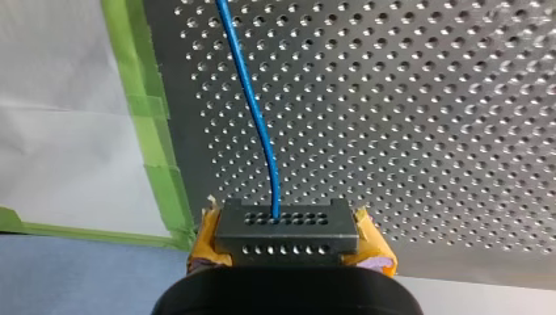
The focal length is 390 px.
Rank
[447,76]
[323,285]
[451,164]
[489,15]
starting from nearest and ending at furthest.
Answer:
[323,285]
[489,15]
[447,76]
[451,164]

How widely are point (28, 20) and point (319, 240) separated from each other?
403 millimetres

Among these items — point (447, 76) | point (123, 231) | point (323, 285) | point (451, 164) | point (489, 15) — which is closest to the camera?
point (323, 285)

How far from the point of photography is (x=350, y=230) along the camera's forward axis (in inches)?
4.48

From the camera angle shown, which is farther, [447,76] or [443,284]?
[443,284]

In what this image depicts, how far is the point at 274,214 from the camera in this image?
0.12 meters

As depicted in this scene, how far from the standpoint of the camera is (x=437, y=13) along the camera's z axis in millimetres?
306

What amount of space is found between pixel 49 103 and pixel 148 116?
0.12m

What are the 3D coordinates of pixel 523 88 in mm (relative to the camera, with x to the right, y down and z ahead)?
(204, -67, 331)

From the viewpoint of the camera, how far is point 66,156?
48.8cm

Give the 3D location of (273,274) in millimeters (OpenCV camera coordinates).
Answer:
(-1, 22, 81)

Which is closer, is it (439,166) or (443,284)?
(439,166)

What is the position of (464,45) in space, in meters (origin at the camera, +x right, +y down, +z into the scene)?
(0.147, -0.098, 0.316)

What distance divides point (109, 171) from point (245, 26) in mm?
262

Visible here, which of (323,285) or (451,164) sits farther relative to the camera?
(451,164)

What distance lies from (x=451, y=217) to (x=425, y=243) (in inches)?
1.93

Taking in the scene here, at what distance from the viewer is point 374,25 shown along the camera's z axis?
1.047 ft

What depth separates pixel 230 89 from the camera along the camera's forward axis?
38.0cm

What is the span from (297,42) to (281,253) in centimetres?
26.1

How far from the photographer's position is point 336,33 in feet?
1.08

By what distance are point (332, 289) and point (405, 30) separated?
0.29m

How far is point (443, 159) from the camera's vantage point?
0.38 metres

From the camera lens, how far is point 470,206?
413mm
